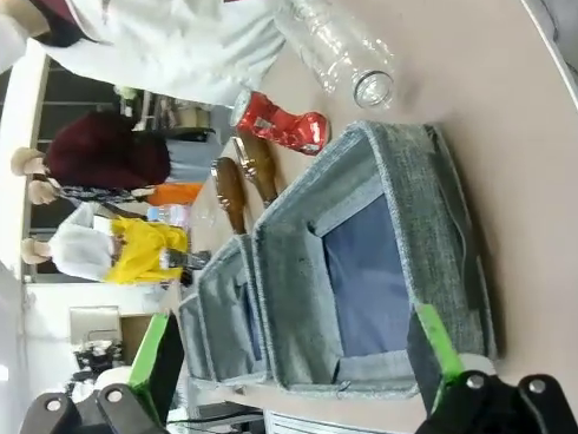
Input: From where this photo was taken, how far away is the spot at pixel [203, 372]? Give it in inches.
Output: Close to 43.0 inches.
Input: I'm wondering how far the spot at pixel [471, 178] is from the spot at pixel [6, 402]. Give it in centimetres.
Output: Close to 488.4 centimetres.
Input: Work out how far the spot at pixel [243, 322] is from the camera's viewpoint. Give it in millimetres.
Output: 836 millimetres or so.
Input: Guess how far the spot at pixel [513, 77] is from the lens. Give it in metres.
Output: That's 0.290 metres.
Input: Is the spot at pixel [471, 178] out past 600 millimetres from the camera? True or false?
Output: False
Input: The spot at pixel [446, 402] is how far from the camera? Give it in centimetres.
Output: The depth is 8.9 centimetres.
